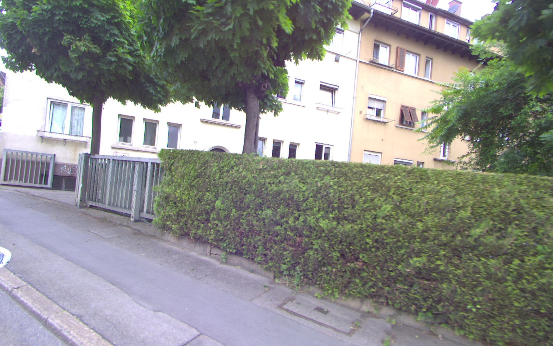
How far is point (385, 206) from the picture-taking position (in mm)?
2998

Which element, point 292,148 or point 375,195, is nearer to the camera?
point 375,195

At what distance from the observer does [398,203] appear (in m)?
2.94

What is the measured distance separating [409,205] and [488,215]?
2.14 ft

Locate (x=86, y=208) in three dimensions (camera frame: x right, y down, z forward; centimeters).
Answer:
(-446, 61, 663)

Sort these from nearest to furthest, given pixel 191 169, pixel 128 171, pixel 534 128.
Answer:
pixel 191 169 < pixel 128 171 < pixel 534 128

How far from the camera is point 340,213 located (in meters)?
3.25

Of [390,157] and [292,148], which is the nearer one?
[292,148]

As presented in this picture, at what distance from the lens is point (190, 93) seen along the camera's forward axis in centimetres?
411

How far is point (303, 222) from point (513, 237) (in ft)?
6.53

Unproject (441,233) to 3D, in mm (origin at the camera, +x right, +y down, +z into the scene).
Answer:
(1562, 487, 2719)

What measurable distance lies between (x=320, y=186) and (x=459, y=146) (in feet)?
59.5

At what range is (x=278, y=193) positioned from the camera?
3.67 metres

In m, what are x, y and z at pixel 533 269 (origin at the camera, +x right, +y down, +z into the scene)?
(2.12, 0.70, 2.35)

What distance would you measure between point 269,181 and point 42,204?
6.25 meters

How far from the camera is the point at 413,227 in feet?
9.36

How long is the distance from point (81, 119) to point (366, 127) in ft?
42.3

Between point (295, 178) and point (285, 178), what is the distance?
0.50ft

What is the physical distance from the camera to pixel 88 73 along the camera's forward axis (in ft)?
18.9

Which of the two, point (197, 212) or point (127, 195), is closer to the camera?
point (197, 212)

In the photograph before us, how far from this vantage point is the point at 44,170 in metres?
9.63

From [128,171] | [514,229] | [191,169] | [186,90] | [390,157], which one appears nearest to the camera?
[514,229]

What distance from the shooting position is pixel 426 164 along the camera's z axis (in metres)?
16.8
